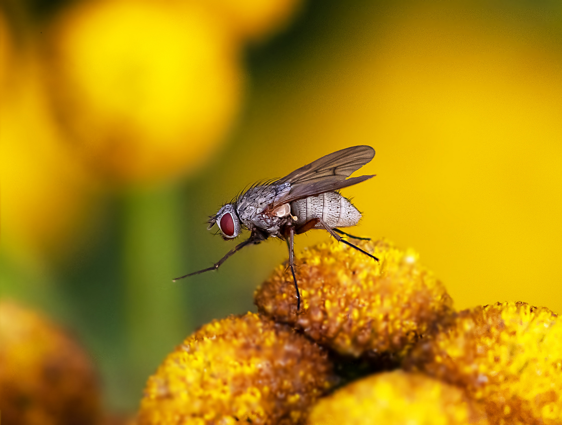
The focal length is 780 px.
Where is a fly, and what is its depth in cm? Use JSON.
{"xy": [296, 206], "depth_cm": 3.5}
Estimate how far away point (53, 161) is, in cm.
3.3
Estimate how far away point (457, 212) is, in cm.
3.2
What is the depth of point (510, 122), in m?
0.032
